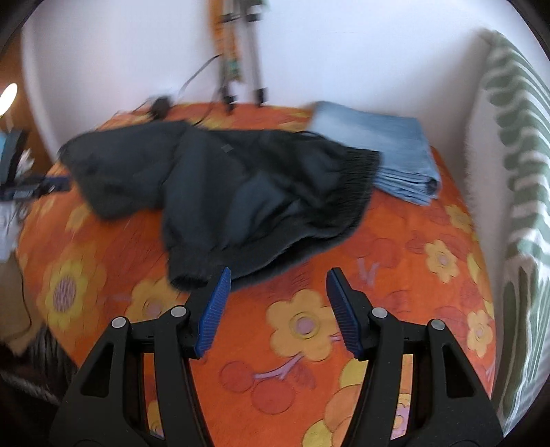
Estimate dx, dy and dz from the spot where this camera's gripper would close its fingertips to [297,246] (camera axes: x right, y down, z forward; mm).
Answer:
(19, -10, 60)

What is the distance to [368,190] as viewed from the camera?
214 millimetres

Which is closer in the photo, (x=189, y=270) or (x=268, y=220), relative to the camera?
(x=189, y=270)

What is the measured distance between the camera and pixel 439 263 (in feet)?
0.677

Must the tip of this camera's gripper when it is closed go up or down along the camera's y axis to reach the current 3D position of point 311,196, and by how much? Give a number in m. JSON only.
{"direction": "up", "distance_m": 0.060}

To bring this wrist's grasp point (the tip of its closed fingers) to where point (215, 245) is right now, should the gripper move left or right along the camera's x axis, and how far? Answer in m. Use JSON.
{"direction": "left", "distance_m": 0.057}

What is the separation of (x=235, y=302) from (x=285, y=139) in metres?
0.227

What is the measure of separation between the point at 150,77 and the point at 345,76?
0.604 metres

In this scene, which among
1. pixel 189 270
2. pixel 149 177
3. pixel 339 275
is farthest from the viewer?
pixel 149 177

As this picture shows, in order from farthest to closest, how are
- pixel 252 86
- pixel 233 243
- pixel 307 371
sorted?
pixel 252 86 > pixel 233 243 > pixel 307 371

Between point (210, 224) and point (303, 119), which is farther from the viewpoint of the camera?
point (303, 119)

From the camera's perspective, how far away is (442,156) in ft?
1.425

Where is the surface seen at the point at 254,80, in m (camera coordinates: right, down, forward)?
(-0.053, -0.350, 0.458)

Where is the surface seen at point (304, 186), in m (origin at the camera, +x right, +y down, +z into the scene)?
(0.033, -0.035, 0.240)

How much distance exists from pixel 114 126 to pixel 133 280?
649 mm

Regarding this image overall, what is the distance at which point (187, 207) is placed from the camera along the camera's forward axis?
22.2 centimetres

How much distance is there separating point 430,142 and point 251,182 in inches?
20.21

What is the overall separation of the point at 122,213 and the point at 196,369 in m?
0.225

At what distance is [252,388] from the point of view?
0.129 m

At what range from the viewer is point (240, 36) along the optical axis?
1.204 ft

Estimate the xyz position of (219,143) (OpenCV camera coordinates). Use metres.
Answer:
(-0.079, -0.104, 0.279)

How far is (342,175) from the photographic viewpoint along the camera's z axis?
9.51 inches

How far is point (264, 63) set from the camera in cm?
42.2

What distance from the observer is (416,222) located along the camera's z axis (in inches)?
9.88

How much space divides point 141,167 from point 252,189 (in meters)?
0.233

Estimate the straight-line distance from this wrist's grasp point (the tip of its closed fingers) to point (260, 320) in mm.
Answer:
69

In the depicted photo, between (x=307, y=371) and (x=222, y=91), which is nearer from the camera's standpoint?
(x=307, y=371)
